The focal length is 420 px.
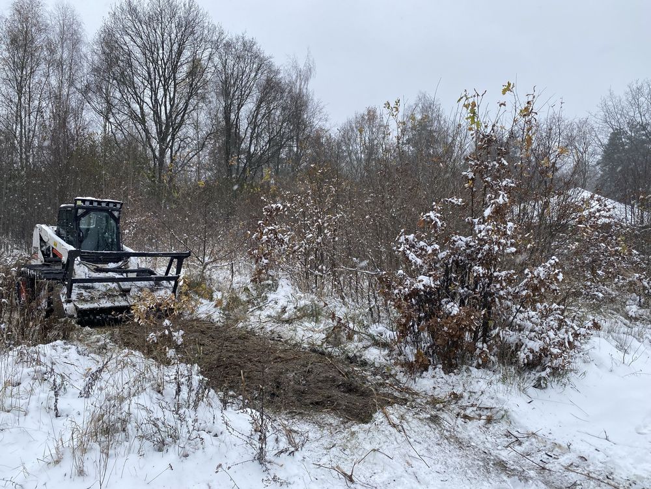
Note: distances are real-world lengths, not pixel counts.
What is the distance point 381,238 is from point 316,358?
7.50 ft

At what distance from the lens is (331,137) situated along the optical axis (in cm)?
1152

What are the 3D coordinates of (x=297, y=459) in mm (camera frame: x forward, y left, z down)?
(3533, 237, 1796)

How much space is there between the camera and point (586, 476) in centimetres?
346

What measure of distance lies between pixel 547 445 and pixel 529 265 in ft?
7.24

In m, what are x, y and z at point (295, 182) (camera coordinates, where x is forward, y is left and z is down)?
(11.75, 0.82, -1.73)

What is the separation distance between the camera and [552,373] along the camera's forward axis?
15.5ft

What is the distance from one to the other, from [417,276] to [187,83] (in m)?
24.8

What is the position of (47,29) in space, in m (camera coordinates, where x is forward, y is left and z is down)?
(22.39, 14.77, -11.38)

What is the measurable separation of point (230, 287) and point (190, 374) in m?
5.09

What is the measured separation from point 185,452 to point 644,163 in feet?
48.8

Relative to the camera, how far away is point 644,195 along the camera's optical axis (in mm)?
10688

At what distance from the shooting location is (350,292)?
8.02 meters

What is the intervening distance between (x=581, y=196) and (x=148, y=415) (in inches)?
236

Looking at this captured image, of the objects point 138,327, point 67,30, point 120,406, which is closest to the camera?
point 120,406

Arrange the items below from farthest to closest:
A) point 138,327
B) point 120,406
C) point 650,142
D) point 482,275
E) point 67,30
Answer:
point 67,30 > point 650,142 > point 138,327 > point 482,275 > point 120,406

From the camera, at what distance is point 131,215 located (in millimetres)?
13789

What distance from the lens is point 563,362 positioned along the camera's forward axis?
460 centimetres

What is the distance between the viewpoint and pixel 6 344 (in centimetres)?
492

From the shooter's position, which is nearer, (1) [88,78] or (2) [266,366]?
(2) [266,366]

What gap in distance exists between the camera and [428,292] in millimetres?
5070

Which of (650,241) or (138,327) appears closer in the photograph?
(138,327)

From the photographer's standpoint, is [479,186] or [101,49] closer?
[479,186]
